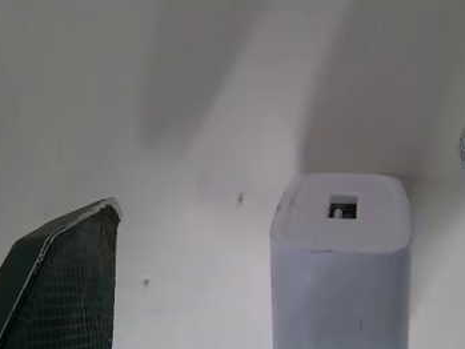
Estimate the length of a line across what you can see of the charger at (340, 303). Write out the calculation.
True span ≈ 2.2 cm
Endpoints: (272, 303), (408, 303)
Span in the image = 408 - 272 = 136 px
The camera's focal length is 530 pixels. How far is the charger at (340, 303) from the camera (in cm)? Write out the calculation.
Distance = focal length · true span / span in the image = 530 · 2.2 / 136 = 8.6 cm
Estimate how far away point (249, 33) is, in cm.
10.8
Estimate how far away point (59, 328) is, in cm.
7.4
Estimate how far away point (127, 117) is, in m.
0.118
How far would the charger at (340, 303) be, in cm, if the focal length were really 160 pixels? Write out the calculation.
Distance = focal length · true span / span in the image = 160 · 2.2 / 136 = 2.6 cm
